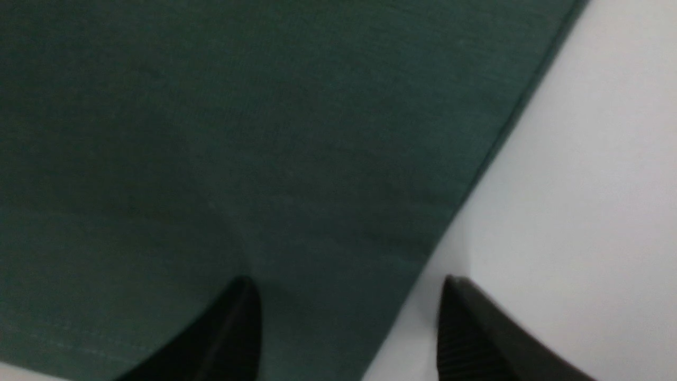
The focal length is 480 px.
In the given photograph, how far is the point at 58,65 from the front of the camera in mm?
98

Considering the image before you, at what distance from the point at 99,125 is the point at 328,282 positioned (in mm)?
65

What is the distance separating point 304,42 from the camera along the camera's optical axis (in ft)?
0.306

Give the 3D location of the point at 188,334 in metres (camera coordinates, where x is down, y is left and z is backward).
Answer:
(0.025, 0.028, -0.088)

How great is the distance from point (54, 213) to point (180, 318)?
41mm

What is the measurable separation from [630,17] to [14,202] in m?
0.138

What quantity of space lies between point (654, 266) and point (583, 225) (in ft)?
0.080

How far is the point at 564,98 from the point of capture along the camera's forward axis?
3.87 inches

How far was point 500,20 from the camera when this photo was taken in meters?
0.089

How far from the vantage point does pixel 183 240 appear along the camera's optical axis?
117 mm

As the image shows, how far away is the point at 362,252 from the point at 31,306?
0.090 meters

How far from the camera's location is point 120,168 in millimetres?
108

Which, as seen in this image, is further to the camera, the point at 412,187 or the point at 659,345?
the point at 659,345

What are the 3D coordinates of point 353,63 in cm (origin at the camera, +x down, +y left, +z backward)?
(-2.6, -0.3, -9.5)

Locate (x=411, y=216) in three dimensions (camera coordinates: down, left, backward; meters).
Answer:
(0.005, -0.016, -0.111)

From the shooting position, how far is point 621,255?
118mm

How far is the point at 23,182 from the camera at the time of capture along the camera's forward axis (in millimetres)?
111

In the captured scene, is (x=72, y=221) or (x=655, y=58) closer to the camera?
(x=655, y=58)

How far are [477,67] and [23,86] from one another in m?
0.093

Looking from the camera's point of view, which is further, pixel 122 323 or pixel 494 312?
pixel 122 323

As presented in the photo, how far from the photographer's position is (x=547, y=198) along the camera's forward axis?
110mm
